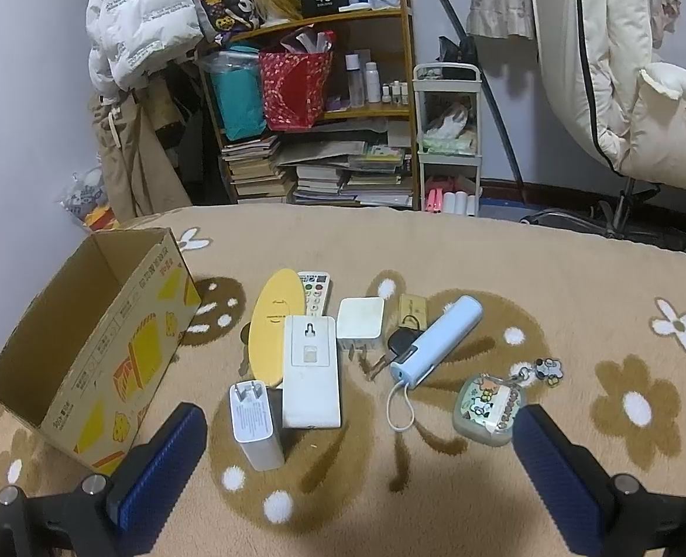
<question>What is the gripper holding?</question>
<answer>The gripper isn't holding anything.</answer>
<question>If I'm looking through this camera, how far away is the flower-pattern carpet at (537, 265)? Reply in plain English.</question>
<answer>Judging by eye, the flower-pattern carpet at (537, 265) is 0.403 m from the camera.</answer>
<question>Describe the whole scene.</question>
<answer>Several small items, including white chargers, a yellow oval object and a light blue cylinder with a strap, lie on a beige surface with a brown and white flower pattern. An open cardboard box sits on the left, and gripper jaws show at the bottom corners. Behind are shelves with books, bags and bottles, with clothes hanging nearby.</answer>
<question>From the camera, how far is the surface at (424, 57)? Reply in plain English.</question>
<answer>Relative to the camera, the surface at (424, 57) sits at a depth of 1.080 m.</answer>
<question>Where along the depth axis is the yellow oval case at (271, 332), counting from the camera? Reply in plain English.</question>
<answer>In camera coordinates, the yellow oval case at (271, 332) has a depth of 0.348 m.</answer>
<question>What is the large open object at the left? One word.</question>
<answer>Box</answer>
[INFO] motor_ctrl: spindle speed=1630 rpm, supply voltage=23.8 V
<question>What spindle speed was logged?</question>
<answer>1630 rpm</answer>
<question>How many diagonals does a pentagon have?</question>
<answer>A pentagon has five diagonals.</answer>
